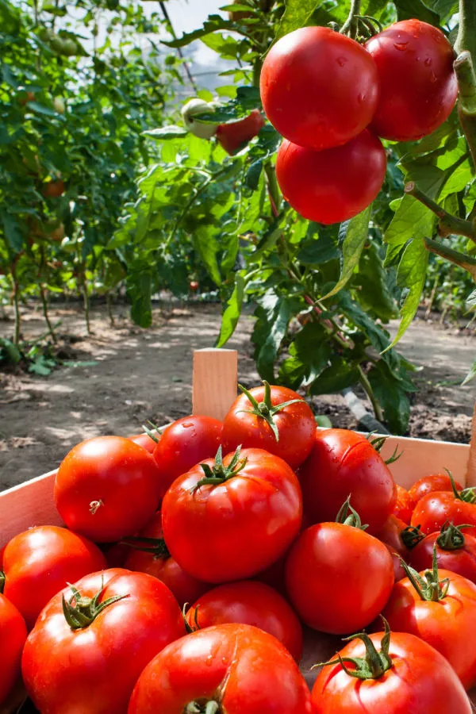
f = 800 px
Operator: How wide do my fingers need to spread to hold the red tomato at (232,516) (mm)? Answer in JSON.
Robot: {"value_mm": 86}
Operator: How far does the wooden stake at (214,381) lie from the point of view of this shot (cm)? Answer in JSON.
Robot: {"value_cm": 71.5}
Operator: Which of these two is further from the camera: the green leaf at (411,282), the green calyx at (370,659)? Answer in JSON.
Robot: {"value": "green leaf"}
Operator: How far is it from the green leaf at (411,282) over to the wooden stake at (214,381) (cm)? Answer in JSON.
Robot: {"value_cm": 27.2}
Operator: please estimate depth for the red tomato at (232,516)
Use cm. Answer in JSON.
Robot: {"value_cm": 46.4}
